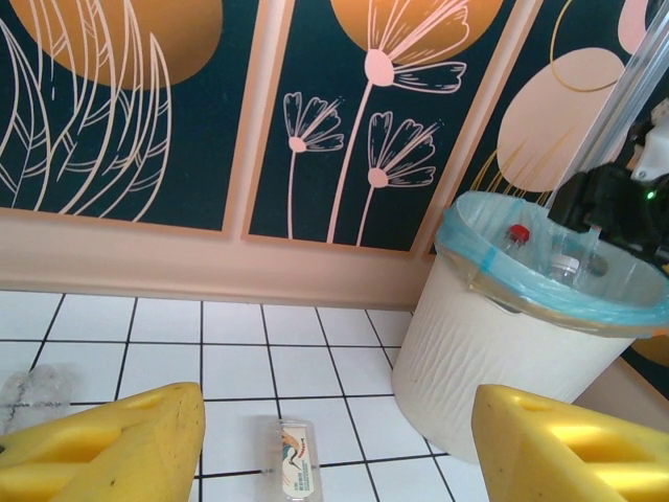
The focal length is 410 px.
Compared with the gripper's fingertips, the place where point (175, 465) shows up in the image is lower.
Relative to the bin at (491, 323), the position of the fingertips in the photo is lower.
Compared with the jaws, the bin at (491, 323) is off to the right.
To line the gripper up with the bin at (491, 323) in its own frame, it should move 17.1 centimetres right and 19.8 centimetres down.
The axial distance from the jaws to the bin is 30.3 centimetres.
